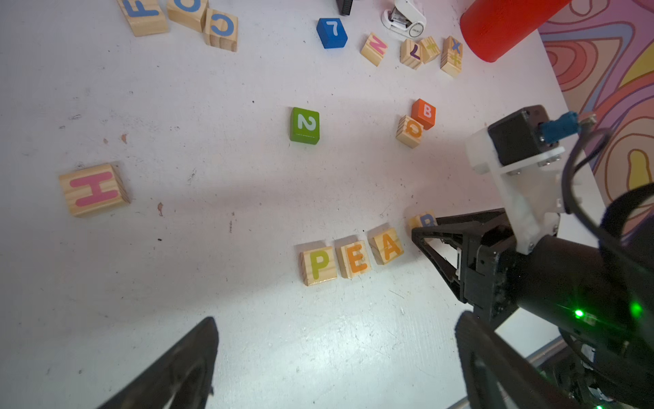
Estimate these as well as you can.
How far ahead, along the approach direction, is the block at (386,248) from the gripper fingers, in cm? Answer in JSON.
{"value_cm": 13.6}
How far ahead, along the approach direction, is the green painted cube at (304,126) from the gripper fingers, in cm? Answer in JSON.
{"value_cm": 18.6}
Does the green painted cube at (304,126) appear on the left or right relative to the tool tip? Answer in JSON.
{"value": "left"}
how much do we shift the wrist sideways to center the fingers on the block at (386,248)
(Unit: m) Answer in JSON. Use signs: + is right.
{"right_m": 0.063}
